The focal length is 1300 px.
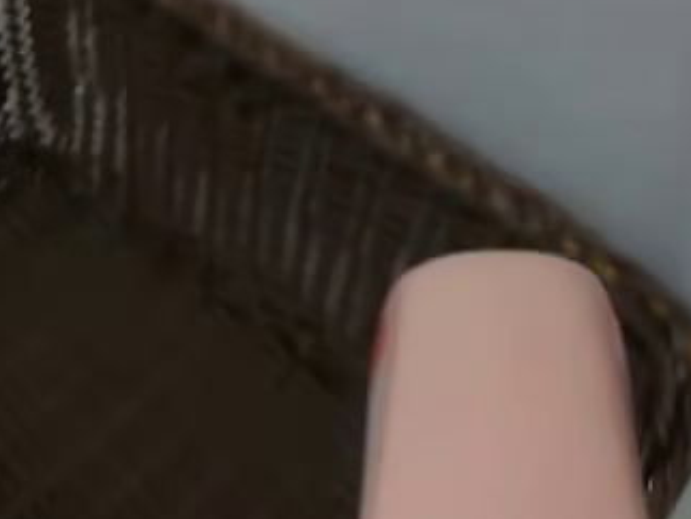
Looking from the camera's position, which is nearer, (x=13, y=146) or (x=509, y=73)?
(x=509, y=73)

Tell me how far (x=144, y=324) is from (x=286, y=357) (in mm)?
49

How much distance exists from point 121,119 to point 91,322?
7.0cm

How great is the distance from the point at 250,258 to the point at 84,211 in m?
0.068

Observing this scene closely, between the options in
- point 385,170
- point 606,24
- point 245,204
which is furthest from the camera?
point 245,204

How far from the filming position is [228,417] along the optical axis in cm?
42.4

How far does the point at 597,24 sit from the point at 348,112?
0.261ft

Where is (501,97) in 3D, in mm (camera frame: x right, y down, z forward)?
(45, -47, 380)

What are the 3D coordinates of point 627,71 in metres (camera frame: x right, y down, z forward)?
(0.073, -0.049, 0.334)

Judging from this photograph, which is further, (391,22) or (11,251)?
(11,251)

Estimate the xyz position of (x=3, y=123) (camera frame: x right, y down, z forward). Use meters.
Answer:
(-0.118, -0.047, 0.475)

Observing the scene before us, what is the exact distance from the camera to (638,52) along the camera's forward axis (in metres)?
0.327

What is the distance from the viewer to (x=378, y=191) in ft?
1.264

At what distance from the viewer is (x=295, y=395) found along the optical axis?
0.428 metres

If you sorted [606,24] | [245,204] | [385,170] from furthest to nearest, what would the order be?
1. [245,204]
2. [385,170]
3. [606,24]

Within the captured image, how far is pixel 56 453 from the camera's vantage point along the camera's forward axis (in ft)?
1.374

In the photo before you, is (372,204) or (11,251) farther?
(11,251)

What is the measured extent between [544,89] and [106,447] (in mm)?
177

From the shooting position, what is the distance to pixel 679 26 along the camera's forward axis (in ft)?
1.019

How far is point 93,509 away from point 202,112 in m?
0.128

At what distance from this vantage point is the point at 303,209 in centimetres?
41.5

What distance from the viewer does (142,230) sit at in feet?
1.539

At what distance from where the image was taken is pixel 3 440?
0.422 meters
